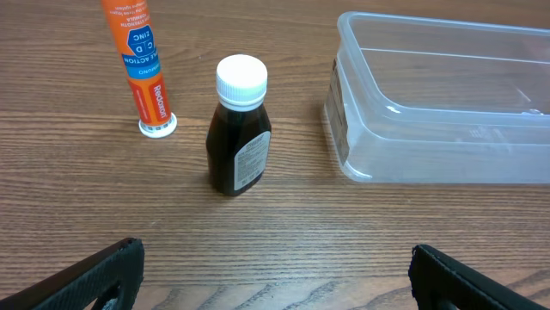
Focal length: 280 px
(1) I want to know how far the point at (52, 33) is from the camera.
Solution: From the lens, the point at (52, 33) is about 33.8 centimeters away.
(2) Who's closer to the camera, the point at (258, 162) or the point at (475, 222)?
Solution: Of the two, the point at (258, 162) and the point at (475, 222), the one nearest the camera is the point at (258, 162).
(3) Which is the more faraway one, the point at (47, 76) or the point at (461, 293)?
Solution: Seen from the camera, of the point at (47, 76) and the point at (461, 293) the further one is the point at (47, 76).
